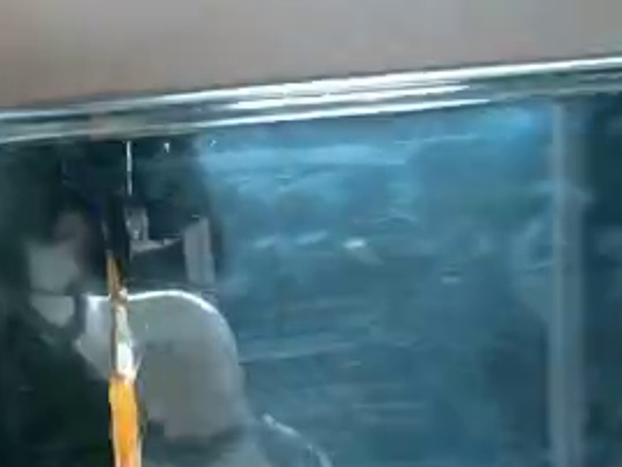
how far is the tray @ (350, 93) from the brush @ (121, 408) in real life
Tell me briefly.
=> About 0.118 metres.
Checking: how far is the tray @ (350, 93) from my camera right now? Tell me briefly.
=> Somewhere near 0.263 metres.
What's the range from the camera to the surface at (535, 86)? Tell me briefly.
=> Somewhere near 0.274 metres.
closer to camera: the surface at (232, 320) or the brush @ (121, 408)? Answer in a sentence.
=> Pretty sure it's the brush @ (121, 408).
